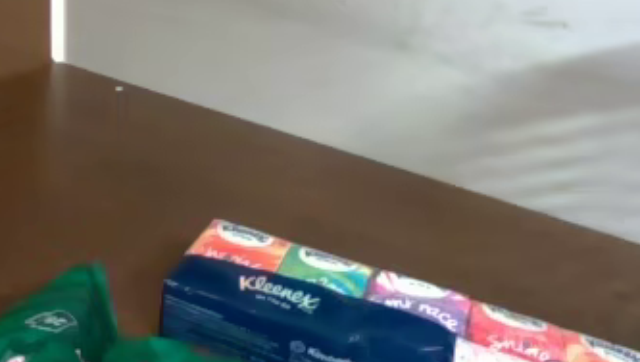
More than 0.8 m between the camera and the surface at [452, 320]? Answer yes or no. no
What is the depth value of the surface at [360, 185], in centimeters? 59.5 cm
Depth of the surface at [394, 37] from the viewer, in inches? 23.8 in
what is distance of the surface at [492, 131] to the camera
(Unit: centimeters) 60.6 cm
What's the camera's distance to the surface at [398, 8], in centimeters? 59.3 cm
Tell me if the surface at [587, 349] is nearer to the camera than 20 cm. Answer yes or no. no
